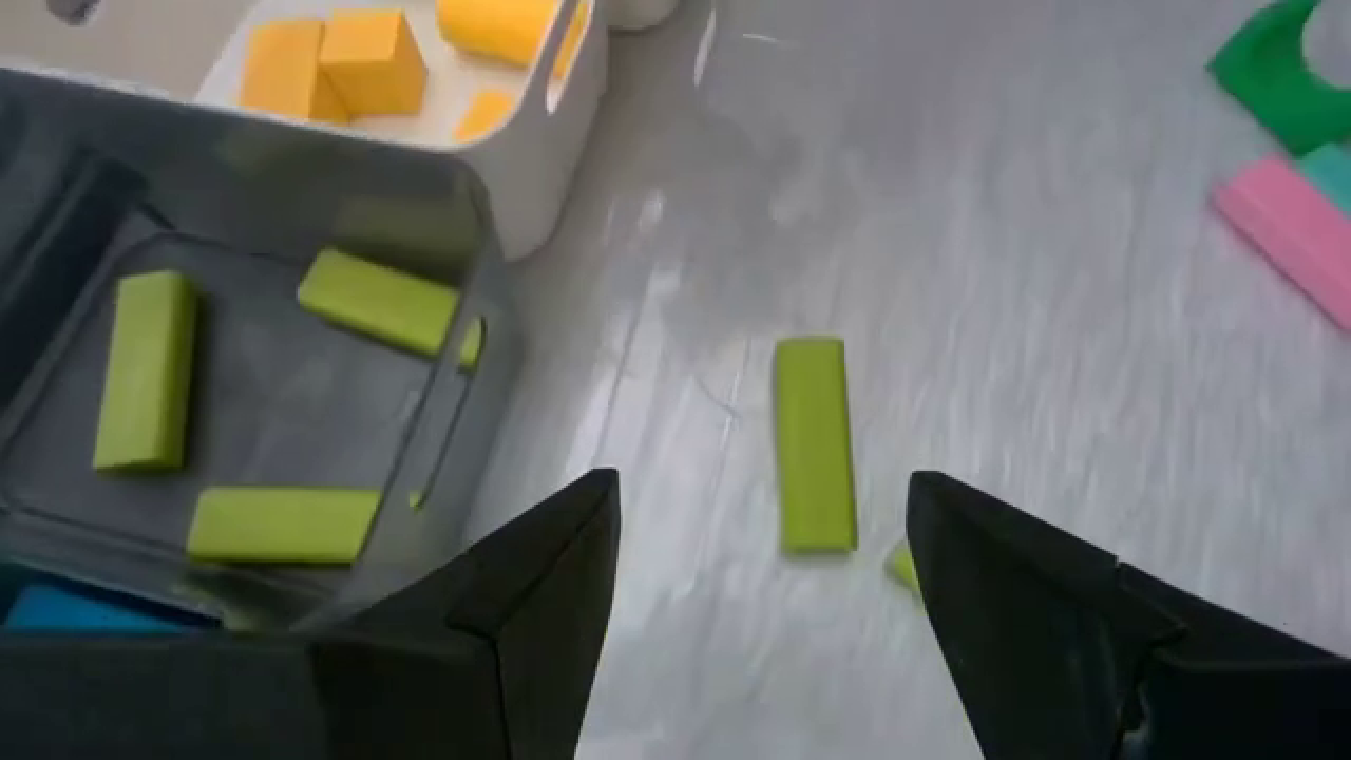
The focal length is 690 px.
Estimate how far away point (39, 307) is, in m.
0.264
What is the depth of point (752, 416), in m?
0.257
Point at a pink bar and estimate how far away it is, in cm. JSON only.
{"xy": [1278, 210], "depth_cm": 26.5}
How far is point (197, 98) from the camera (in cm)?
30.8
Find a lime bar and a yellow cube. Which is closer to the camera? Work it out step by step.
Lime bar: at (142, 414), depth ≈ 24.2 cm
Yellow cube: at (372, 64), depth ≈ 27.7 cm
Compare the depths: 24.2 < 27.7
Answer: lime bar
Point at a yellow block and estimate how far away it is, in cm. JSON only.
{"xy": [288, 87], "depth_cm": 27.0}
